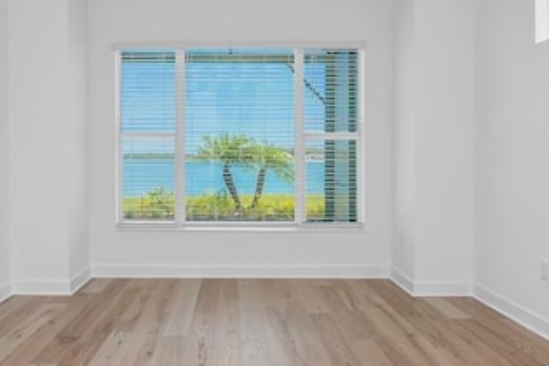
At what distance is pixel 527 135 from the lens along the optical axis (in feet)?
14.1

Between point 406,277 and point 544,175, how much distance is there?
1717mm

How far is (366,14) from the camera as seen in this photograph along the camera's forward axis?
5.91m

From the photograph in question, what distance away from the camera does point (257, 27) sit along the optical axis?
5.87 metres

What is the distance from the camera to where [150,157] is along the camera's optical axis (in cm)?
601

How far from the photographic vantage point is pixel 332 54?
6021mm

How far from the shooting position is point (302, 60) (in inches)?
236

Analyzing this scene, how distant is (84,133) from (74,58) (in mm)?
716

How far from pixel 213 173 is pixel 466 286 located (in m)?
2.42

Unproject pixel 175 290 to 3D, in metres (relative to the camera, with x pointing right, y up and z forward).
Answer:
(-0.82, -0.88, 5.32)

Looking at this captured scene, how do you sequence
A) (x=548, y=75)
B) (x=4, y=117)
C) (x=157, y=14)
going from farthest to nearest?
(x=157, y=14)
(x=4, y=117)
(x=548, y=75)

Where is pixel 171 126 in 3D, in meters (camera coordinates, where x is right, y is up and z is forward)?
(-0.97, 0.53, 6.02)

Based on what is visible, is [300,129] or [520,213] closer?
[520,213]

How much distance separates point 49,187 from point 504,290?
350cm

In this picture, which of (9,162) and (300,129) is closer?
(9,162)

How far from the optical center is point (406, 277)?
545 cm

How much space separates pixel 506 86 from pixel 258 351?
2.54 meters

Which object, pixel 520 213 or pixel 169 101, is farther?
pixel 169 101

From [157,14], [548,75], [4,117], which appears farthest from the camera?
[157,14]

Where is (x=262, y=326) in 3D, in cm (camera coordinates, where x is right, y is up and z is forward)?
(-8, -92, 418)

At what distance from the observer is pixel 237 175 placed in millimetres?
6077

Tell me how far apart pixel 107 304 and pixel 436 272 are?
2.59m

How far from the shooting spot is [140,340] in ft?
12.5
